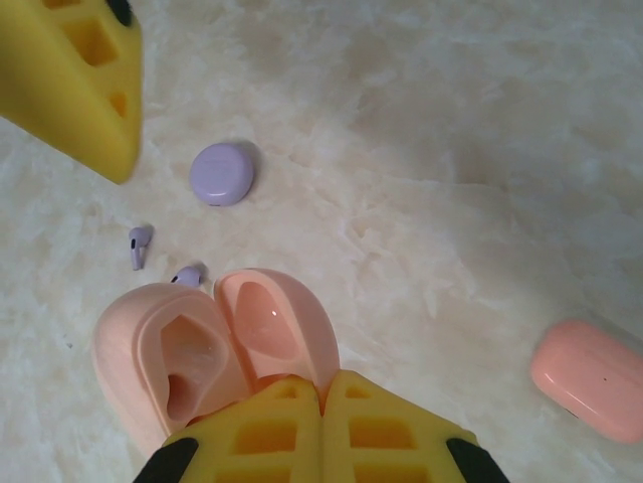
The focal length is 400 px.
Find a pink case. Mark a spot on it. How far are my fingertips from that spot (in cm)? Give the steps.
Where the fingertips would meet: pixel (324, 395), depth ≈ 9.3 cm
Pink case: pixel (581, 367), depth ≈ 20.1 cm
Forward = object depth − fingertip depth = 20.1 − 9.3 = 10.8 cm
Right of the fingertips ≈ 13.3 cm
Down from the fingertips ≈ 2.7 cm
Total distance = √(forward² + right² + down²) = √(10.8² + 13.3² + 2.7²) = 17.3 cm
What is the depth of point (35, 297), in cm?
32.1
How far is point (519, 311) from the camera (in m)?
0.23
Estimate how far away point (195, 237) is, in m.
0.30
